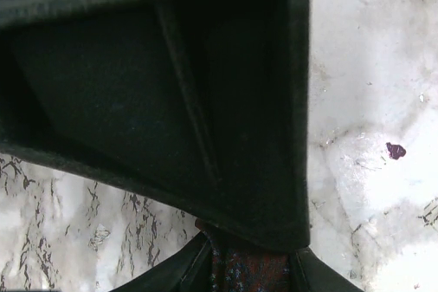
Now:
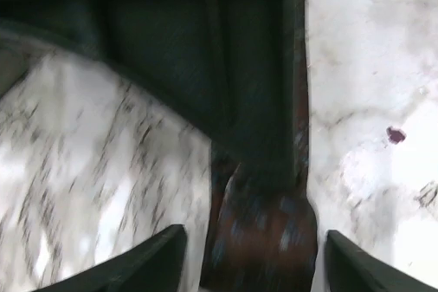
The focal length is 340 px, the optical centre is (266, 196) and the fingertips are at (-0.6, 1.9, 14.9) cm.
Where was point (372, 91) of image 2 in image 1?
[368, 104]
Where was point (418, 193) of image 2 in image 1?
[422, 211]
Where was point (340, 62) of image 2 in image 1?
[332, 75]
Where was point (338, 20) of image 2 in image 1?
[327, 28]
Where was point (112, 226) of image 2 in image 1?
[110, 267]
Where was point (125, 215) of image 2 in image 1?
[121, 254]
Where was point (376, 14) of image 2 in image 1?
[369, 17]
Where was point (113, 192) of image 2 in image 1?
[108, 232]
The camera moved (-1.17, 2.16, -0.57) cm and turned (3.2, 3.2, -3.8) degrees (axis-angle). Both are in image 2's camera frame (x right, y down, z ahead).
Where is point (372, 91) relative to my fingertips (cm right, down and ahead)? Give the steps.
In image 1: (368, 104)
Lens distortion: small
With the camera's turn undone = (368, 104) rotated by (-3.2, -3.2, 3.8) degrees = (352, 131)
Parallax in y = 131 - 91 = 40 px
Pixels from centre = 131 - 196 = -65 px
Depth = (focal length * move down - pixels from centre * move ahead) / parallax = (340 * 2.16 - (-65) * (-0.57)) / 40 = (734.4 - 37.05) / 40 = 697.35 / 40 = 17.4 cm
Right of the camera = (x - centre x) * depth / focal length = (372 - 266) * 17.4 / 340 = 5.4 cm
Down from the camera = (y - centre y) * depth / focal length = (91 - 196) * 17.4 / 340 = -5.4 cm
From the fingertips = (right, down, depth) - fingertips = (5.4, -5.4, 17.4) - (-0.6, 1.9, 14.9) = (6.0, -7.3, 2.5) cm
Between the fingers? no
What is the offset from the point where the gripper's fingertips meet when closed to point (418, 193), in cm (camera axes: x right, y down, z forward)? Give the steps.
In image 1: (422, 211)
Lens distortion: small
With the camera's turn undone = (422, 211) rotated by (-3.2, -3.2, 3.8) degrees = (398, 239)
Parallax in y = 239 - 193 = 46 px
Pixels from centre = 239 - 196 = 43 px
Depth = (focal length * move down - pixels from centre * move ahead) / parallax = (340 * 2.16 - 43 * (-0.57)) / 46 = (734.4 - (-24.51)) / 46 = 758.91 / 46 = 16.5 cm
Right of the camera = (x - centre x) * depth / focal length = (418 - 266) * 16.5 / 340 = 7.4 cm
Down from the camera = (y - centre y) * depth / focal length = (193 - 196) * 16.5 / 340 = -0.1 cm
From the fingertips = (right, down, depth) - fingertips = (7.4, -0.1, 16.5) - (-0.6, 1.9, 14.9) = (8.0, -2.0, 1.6) cm
Between the fingers? no
